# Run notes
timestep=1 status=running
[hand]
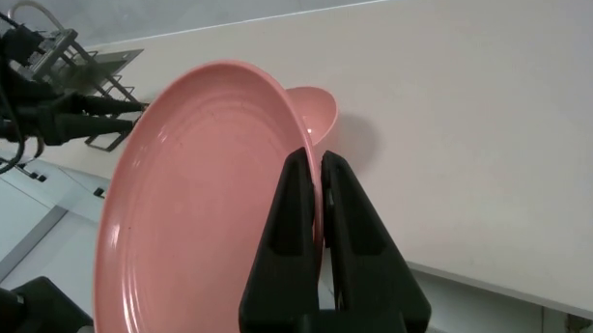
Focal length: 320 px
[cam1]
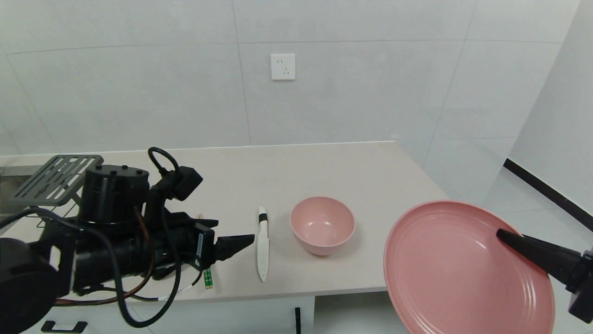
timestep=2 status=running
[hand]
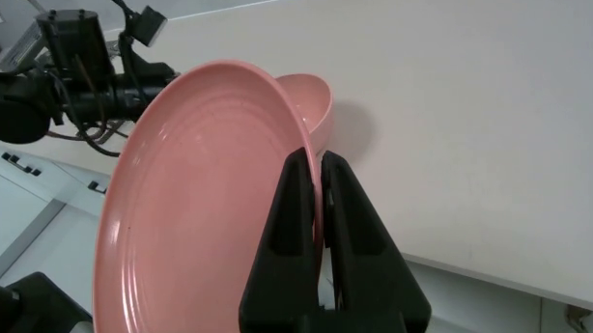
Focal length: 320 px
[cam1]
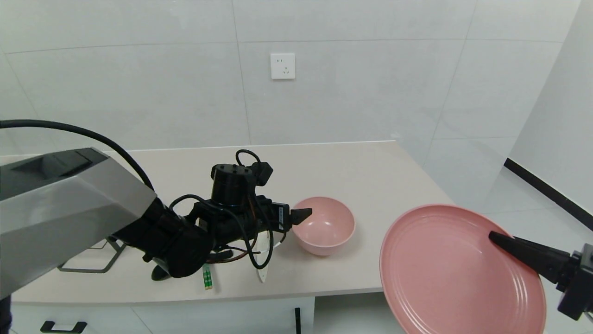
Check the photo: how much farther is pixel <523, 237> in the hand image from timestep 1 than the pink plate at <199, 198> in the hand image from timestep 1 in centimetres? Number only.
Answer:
11.4
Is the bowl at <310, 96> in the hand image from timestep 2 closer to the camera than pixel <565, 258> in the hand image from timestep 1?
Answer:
No
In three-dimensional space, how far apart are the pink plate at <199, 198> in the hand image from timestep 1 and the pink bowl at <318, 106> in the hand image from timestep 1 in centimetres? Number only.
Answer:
29.8
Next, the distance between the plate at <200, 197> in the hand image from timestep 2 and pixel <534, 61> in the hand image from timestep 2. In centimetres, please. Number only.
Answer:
43.6
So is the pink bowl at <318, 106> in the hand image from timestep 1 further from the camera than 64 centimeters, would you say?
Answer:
No
